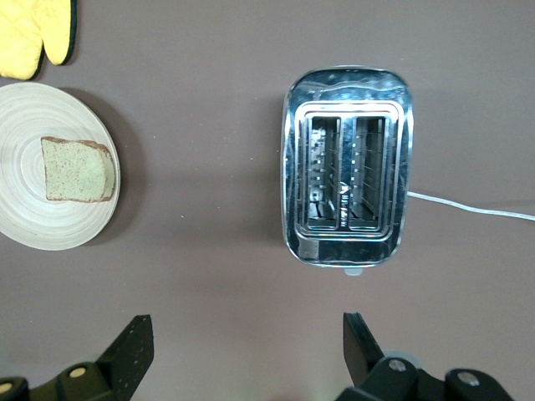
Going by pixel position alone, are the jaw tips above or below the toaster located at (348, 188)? below
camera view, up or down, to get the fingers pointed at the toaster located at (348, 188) up
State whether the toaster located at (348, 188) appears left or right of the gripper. right
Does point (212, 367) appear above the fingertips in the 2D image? no
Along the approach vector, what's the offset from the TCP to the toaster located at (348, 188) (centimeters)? 24.1
